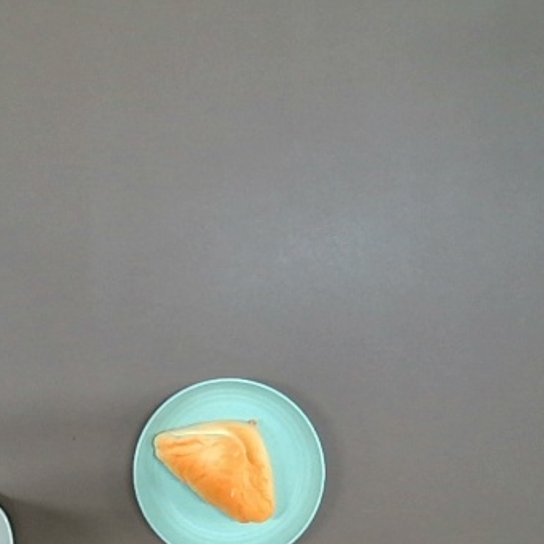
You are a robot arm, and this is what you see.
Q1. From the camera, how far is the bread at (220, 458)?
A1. 24.7 inches.

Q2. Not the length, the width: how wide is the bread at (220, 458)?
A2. 3.9 inches.

